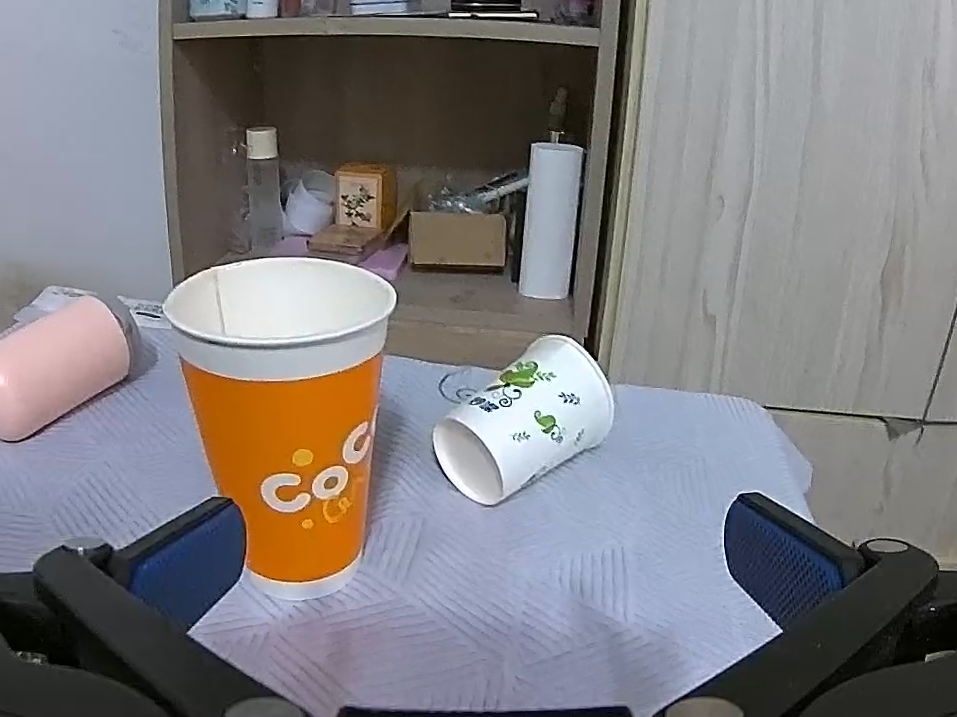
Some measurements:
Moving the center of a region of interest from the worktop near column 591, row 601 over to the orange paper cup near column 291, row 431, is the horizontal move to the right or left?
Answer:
left
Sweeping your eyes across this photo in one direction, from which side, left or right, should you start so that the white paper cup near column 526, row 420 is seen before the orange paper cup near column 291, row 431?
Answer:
right
